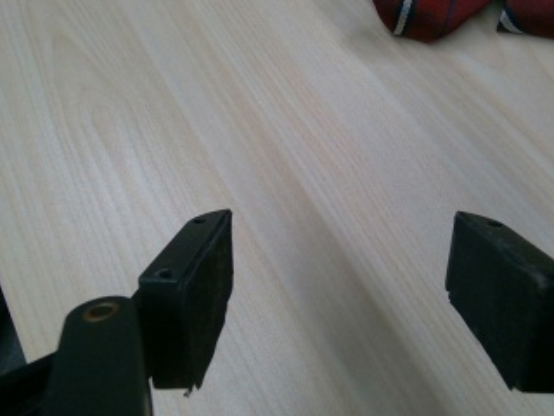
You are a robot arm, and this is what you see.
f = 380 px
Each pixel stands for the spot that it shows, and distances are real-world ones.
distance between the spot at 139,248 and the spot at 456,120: 14.7 cm
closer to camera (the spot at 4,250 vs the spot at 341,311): the spot at 341,311
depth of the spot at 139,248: 16.7 cm
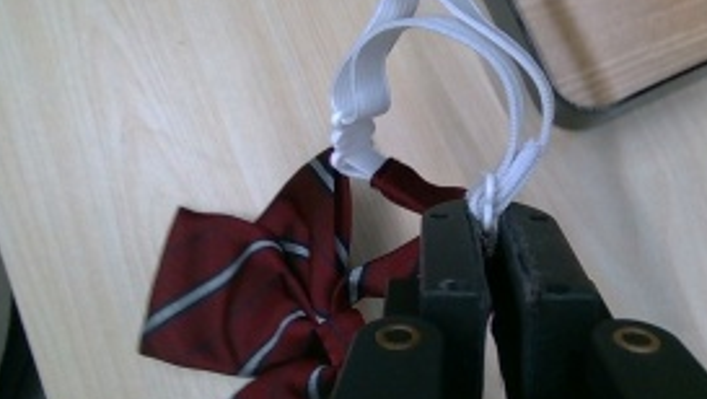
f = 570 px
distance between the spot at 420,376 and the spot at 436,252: 2.7 cm
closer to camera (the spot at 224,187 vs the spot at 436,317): the spot at 436,317
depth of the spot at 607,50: 21.7 cm
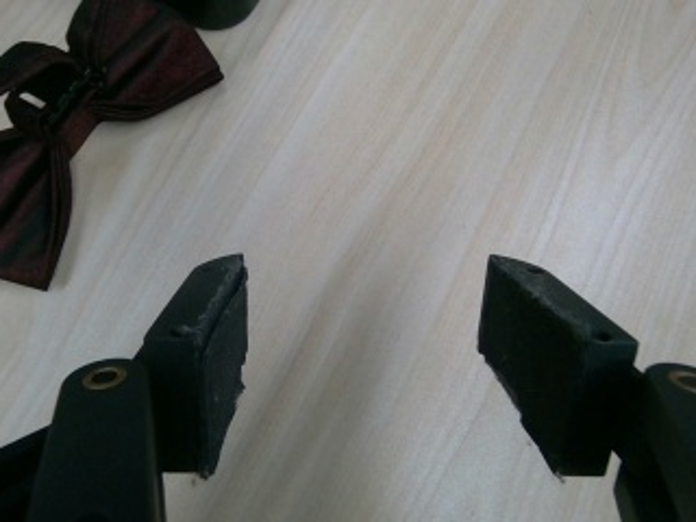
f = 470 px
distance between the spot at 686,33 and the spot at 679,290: 11.4 cm
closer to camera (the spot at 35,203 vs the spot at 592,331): the spot at 592,331
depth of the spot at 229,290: 8.8 cm
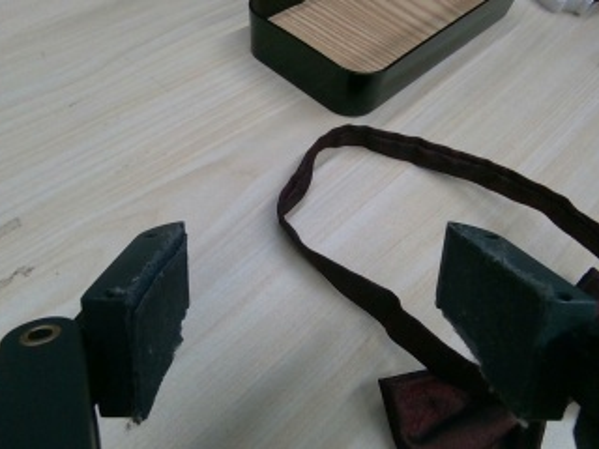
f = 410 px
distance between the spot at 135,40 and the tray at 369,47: 15.1 cm
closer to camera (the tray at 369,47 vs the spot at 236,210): the spot at 236,210
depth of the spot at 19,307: 15.8 cm
